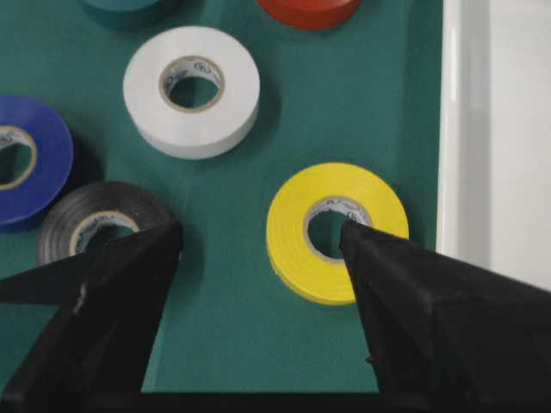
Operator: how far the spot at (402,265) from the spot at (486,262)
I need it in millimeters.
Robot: 215 millimeters or so.
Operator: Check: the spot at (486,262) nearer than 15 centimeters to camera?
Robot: no
